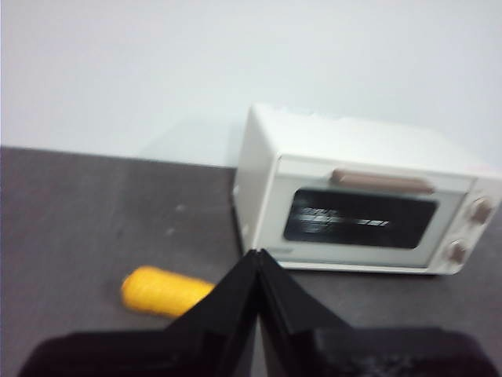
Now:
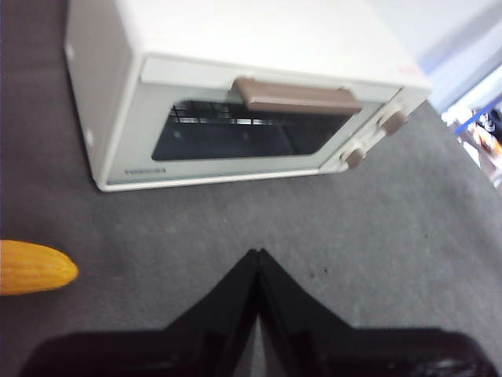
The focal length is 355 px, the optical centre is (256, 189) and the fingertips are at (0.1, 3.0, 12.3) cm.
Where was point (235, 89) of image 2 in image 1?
[334, 178]
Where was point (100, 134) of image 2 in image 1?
[251, 221]
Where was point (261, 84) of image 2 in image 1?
[351, 173]
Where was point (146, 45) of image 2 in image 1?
[280, 152]
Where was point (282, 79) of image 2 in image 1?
[367, 170]
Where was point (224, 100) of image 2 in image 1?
[328, 188]
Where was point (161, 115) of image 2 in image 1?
[288, 200]
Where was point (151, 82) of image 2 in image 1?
[282, 175]
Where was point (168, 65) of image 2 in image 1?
[293, 163]
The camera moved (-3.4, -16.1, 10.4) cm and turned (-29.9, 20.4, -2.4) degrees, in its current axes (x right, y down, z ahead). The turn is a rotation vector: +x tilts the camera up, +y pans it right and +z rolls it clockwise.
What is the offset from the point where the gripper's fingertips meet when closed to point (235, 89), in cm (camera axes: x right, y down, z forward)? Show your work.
In image 1: (334, 178)
Lens distortion: small
With the camera's turn undone = (334, 178) rotated by (29.9, -20.4, 2.4) degrees = (210, -29)
Disparity in y = -29 − 89 = -118 px
Pixels from centre = -29 − 189 = -218 px
Depth = (focal length × move down − pixels from centre × move ahead) / disparity = (355 × (-16.1) − (-218) × 10.4) / (-118) = (-5715.5 − (-2267.2)) / (-118) = -3448.3 / (-118) = 29.2 cm
Right of the camera = (x − centre x) × depth / focal length = (235 − 256) × 29.2 / 355 = -1.7 cm
Down from the camera = (y − centre y) × depth / focal length = (89 − 189) × 29.2 / 355 = -8.2 cm
Offset = (right, down, depth) − fingertips = (-1.7, -8.2, 29.2) − (0.1, 3.0, 12.3) = (-1.8, -11.2, 16.9) cm
Between the fingers? no
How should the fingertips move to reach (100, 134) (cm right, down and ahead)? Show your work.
In image 1: (251, 221)
Lens distortion: small
With the camera's turn undone = (251, 221) rotated by (29.9, -20.4, 2.4) degrees = (110, 14)
Disparity in y = 14 − 134 = -120 px
Pixels from centre = 14 − 189 = -175 px
Depth = (focal length × move down − pixels from centre × move ahead) / disparity = (355 × (-16.1) − (-175) × 10.4) / (-120) = (-5715.5 − (-1820)) / (-120) = -3895.5 / (-120) = 32.5 cm
Right of the camera ≈ -14.2 cm
Down from the camera ≈ -4.9 cm
Offset = (right, down, depth) − fingertips = (-14.2, -4.9, 32.5) − (0.1, 3.0, 12.3) = (-14.3, -7.9, 20.2) cm
Between the fingers? no
